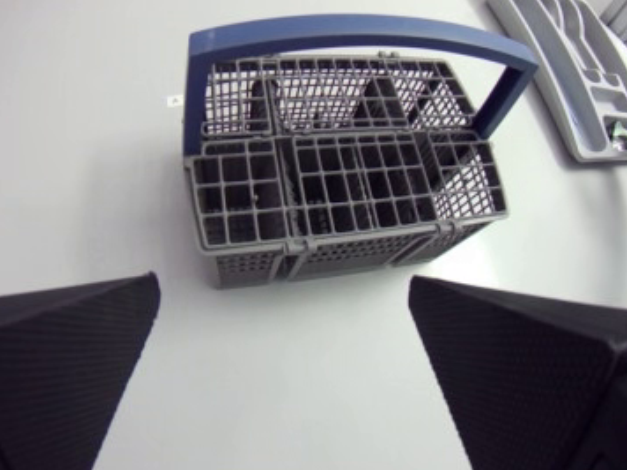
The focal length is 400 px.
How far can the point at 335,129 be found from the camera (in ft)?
0.86

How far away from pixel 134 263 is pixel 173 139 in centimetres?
13.0

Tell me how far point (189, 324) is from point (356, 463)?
18.7 centimetres

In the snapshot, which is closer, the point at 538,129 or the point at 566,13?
the point at 538,129

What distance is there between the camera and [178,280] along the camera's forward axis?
0.33 metres

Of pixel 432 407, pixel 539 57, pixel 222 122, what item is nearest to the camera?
pixel 222 122

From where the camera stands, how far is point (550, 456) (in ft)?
0.18

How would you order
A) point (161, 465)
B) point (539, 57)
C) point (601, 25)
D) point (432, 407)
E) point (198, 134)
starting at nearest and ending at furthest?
point (198, 134)
point (161, 465)
point (432, 407)
point (539, 57)
point (601, 25)

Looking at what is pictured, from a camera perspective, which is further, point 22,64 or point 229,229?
point 22,64

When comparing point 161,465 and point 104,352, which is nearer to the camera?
point 104,352

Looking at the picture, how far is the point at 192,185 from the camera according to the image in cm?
23.3

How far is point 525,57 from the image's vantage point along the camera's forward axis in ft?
0.67

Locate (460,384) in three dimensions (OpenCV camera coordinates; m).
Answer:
(0.038, 0.039, 0.093)

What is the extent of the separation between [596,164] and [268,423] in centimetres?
54.6

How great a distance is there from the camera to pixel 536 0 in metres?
0.52

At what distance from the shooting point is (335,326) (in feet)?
1.12

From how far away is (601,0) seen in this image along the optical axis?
0.89 meters

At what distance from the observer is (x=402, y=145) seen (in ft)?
0.90

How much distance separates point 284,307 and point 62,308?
277mm

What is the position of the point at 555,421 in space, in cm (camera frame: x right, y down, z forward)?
(4.3, 3.4, 5.6)

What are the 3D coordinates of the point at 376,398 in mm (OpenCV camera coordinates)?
(55, 143, 325)

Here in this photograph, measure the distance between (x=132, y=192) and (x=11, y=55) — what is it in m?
0.29

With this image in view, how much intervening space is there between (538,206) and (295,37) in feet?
1.27
